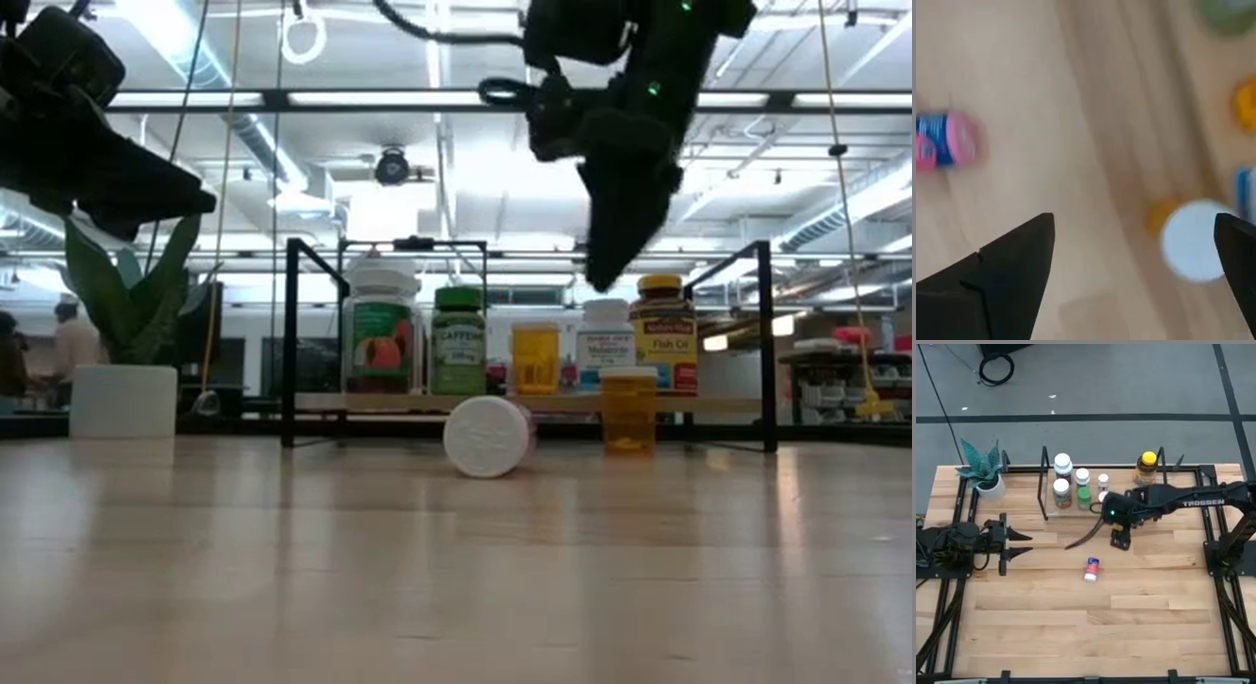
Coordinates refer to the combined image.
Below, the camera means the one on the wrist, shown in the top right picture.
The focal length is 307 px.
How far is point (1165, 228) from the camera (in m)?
0.17
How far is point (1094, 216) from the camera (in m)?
0.23
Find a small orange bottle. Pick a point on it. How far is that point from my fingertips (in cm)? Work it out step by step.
Where the fingertips would meet: pixel (1139, 224), depth: about 10.9 cm
Small orange bottle: pixel (1193, 240), depth: about 16.8 cm
Ahead = object depth - fingertip depth = 16.8 - 10.9 = 5.9 cm
Right of the fingertips: about 3.5 cm
Down from the fingertips: about 1.9 cm
Total distance = sqrt(ahead^2 + right^2 + down^2) = sqrt(5.9^2 + 3.5^2 + 1.9^2) = 7.1 cm
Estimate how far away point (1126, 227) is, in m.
0.23
